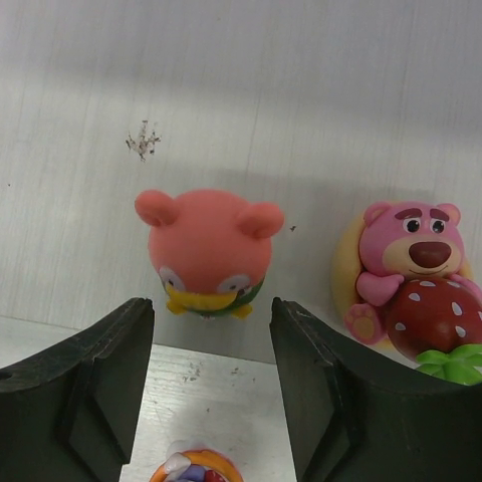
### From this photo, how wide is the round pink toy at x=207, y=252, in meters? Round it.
0.04

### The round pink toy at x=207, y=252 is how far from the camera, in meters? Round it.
0.13

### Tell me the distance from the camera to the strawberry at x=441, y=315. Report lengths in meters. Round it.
0.12

